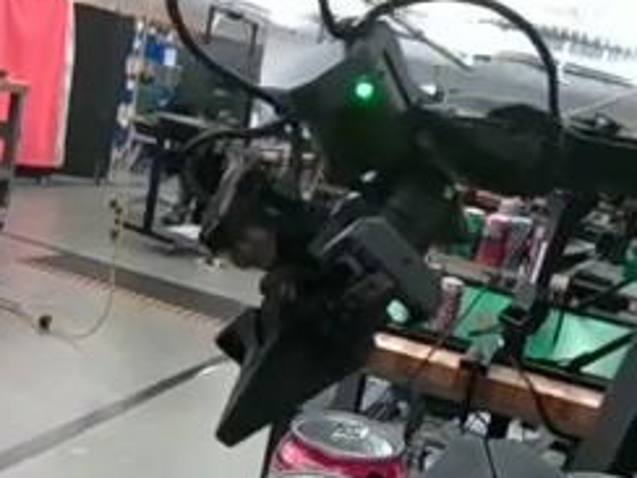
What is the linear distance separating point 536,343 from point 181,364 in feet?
7.663

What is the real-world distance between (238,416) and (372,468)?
8.0 centimetres

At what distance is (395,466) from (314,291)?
4.00 inches

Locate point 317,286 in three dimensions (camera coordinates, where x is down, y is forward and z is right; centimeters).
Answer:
(2.5, 43.4, 0.0)

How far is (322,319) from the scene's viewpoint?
42.7 cm

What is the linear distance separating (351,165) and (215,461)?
2.652m

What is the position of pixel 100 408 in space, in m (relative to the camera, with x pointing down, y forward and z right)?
(0.651, 3.272, -0.821)

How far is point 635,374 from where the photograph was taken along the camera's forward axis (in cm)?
64.4

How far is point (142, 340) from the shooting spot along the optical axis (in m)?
4.149

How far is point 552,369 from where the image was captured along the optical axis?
1.761m

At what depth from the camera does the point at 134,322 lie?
4.412m

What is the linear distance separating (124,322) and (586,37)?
3.175 m

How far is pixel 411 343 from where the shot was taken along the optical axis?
1797 millimetres

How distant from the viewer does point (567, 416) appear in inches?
63.47

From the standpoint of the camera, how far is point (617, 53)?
5.106 m

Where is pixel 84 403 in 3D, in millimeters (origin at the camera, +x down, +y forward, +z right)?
(630, 3272, -878)

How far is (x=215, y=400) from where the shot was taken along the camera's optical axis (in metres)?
3.548
